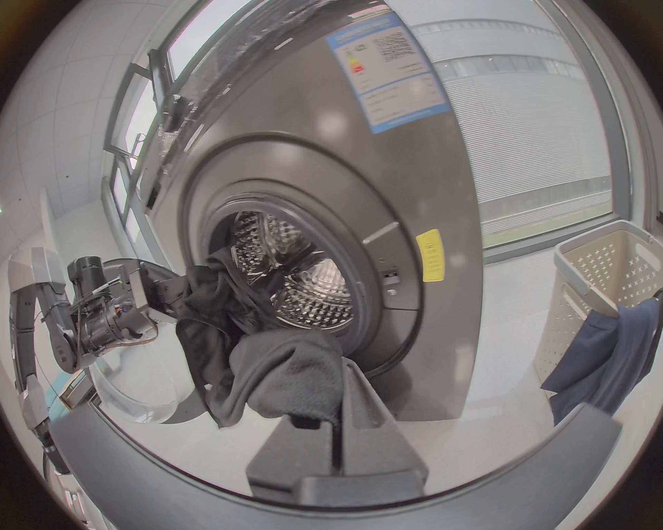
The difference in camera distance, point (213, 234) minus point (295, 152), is 11 centimetres.
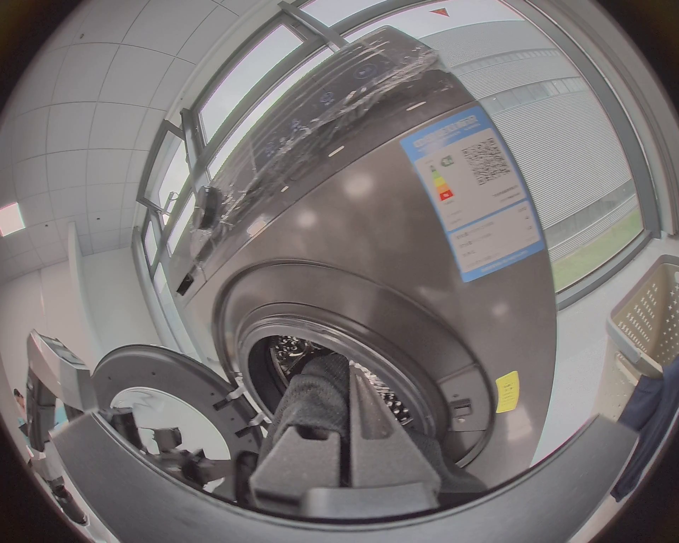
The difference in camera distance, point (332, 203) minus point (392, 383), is -2 centimetres.
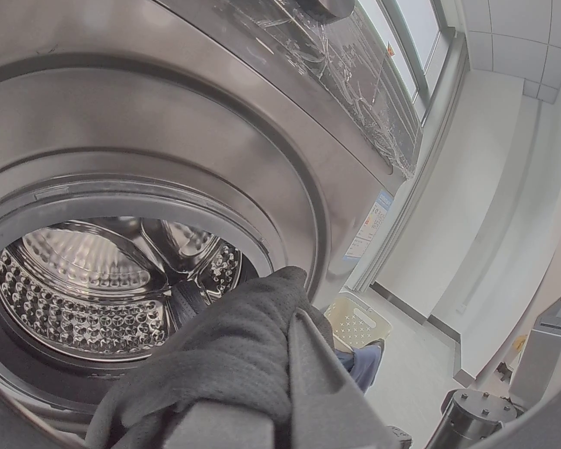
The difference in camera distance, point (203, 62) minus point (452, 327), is -189 centimetres.
